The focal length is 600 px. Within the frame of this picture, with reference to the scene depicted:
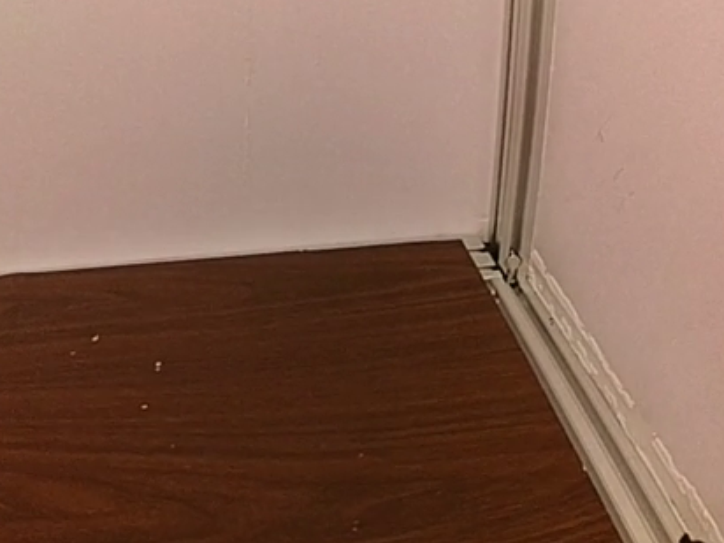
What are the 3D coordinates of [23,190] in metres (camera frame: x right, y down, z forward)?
(-0.280, -0.066, 0.436)

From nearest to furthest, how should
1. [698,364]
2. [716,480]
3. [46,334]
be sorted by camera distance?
[716,480]
[698,364]
[46,334]

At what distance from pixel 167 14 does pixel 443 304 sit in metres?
0.286

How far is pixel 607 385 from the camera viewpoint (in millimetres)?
347

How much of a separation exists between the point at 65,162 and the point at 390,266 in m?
0.271

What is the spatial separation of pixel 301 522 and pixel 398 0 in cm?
35.3

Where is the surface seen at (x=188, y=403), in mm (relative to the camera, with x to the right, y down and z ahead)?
(-96, 72, 315)

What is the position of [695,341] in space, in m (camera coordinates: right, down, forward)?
(0.168, 0.036, 0.268)

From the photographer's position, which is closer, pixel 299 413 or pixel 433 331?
pixel 299 413

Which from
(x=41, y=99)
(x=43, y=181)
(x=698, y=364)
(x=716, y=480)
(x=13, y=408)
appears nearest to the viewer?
(x=716, y=480)

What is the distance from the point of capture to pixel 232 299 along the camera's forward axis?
40.3 centimetres

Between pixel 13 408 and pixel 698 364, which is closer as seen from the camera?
pixel 698 364

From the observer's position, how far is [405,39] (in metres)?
0.423

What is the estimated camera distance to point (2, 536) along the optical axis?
8.98 inches

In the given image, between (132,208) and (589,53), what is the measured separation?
362 mm

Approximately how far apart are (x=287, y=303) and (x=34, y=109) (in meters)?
0.254

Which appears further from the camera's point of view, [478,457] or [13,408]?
[13,408]

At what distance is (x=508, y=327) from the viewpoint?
368 millimetres

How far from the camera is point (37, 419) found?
0.983 feet

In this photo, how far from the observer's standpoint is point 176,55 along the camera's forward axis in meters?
0.406

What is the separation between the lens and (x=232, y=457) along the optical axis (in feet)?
0.920

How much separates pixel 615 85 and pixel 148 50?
32.4 centimetres

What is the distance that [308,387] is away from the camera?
0.325 m
